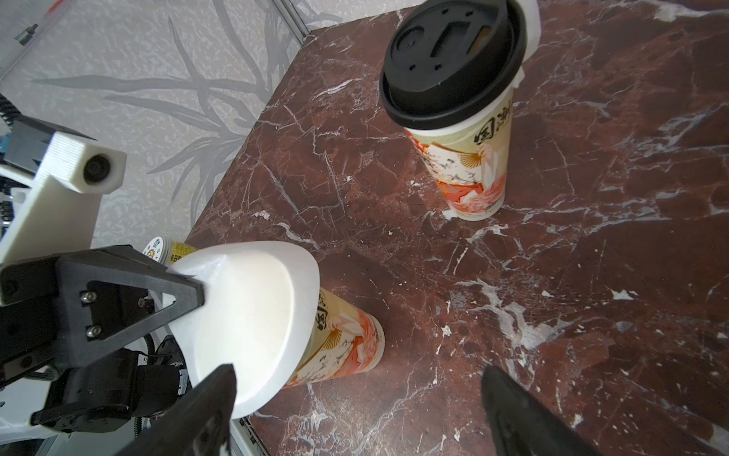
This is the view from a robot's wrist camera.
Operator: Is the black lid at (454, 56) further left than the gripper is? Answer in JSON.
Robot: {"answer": false}
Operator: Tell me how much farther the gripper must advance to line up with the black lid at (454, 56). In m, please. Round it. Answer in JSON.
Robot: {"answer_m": 0.11}
